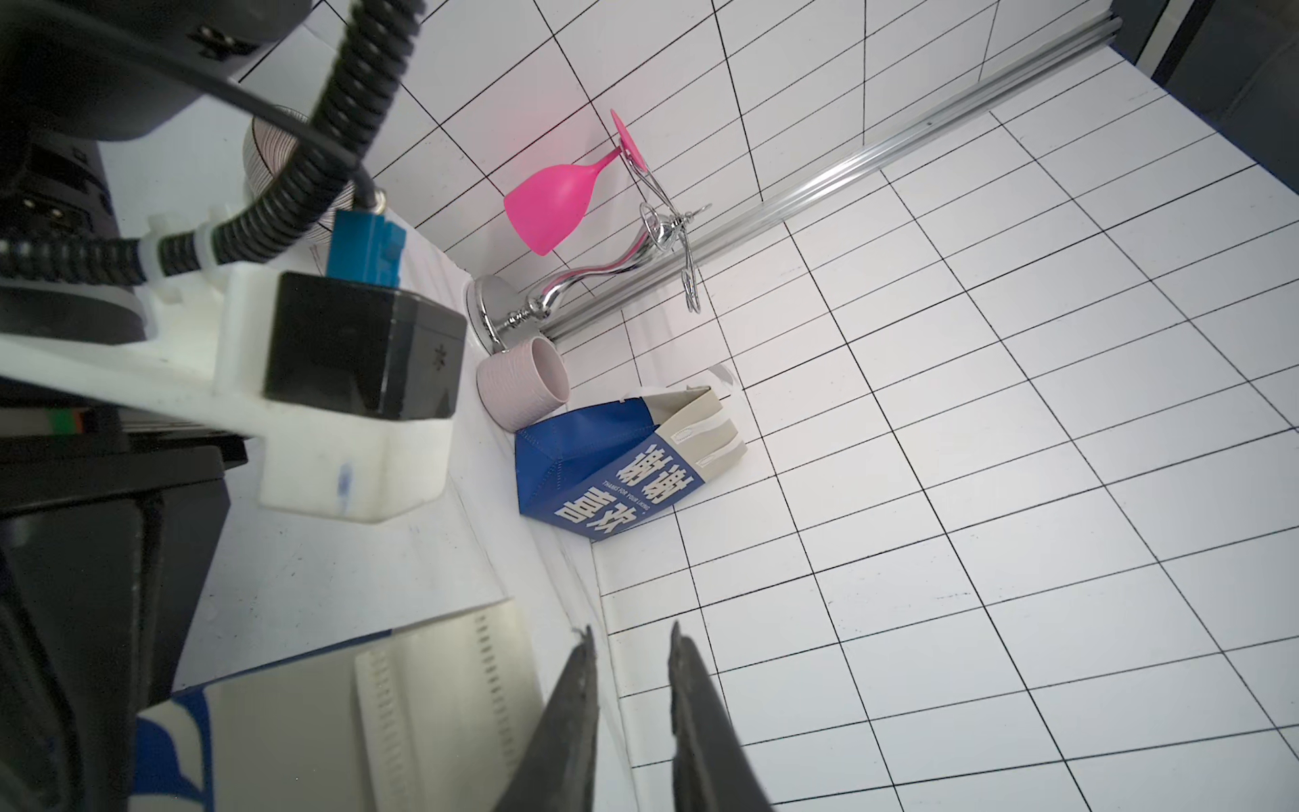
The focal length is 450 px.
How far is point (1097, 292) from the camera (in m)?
0.568
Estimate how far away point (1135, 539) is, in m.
0.485
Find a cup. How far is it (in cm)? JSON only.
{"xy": [521, 376], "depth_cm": 57.1}
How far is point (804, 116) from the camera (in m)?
0.669
